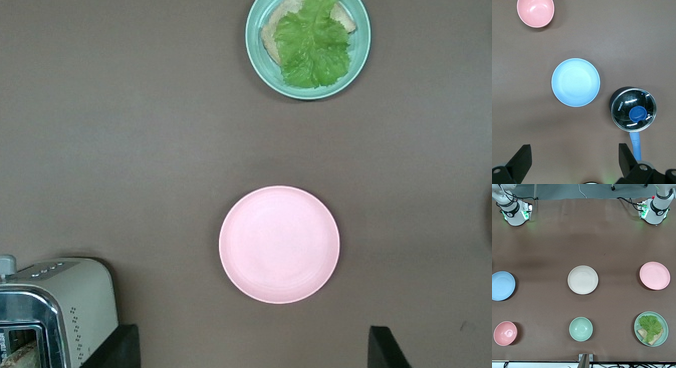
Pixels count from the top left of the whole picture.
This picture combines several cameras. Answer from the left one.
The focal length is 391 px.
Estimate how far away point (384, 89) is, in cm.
65.2
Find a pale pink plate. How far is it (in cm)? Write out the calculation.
Pixel: (280, 244)
Edges: (219, 244), (339, 244)
Size in pixels = 339 - 219 = 120 px
Physical size: about 20.1 cm
Depth = focal length * physical size / size in pixels = 391 * 20.1 / 120 = 65.5 cm
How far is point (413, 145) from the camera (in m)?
0.660
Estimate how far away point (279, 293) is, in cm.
66.1
